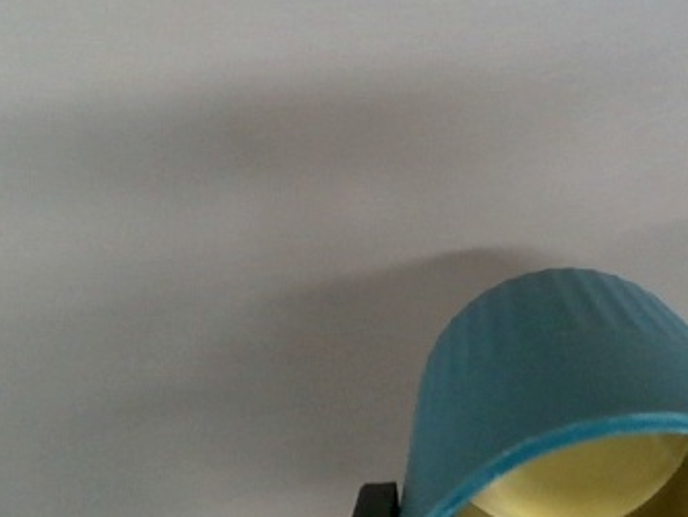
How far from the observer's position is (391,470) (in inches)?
11.08

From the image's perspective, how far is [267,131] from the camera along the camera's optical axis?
25.0 cm

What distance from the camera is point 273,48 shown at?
24.2 centimetres

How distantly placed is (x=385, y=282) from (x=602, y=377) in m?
0.134

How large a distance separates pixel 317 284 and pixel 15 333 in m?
0.103

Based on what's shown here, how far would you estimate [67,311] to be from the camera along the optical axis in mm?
279

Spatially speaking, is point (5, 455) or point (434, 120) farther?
point (5, 455)

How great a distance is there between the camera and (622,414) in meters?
0.114

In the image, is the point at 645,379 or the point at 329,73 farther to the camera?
the point at 329,73

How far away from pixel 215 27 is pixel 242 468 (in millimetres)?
149

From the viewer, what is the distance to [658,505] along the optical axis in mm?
203

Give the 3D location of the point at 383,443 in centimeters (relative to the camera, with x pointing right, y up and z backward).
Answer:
(1.4, -6.4, -27.9)

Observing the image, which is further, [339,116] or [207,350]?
[207,350]

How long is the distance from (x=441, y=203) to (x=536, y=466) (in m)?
0.085

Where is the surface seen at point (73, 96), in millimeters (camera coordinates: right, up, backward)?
(-81, 50, -255)

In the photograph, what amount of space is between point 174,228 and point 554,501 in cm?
14.3

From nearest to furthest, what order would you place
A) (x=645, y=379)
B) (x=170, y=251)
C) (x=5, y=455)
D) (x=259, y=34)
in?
(x=645, y=379) < (x=259, y=34) < (x=170, y=251) < (x=5, y=455)

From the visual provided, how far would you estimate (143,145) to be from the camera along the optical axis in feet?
0.842

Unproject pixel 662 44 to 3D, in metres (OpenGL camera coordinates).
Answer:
(0.094, 0.063, -0.224)

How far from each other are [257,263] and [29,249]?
74 mm

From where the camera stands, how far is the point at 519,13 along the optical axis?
228mm

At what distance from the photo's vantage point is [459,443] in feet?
0.429

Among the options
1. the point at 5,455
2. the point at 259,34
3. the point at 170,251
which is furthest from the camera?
the point at 5,455
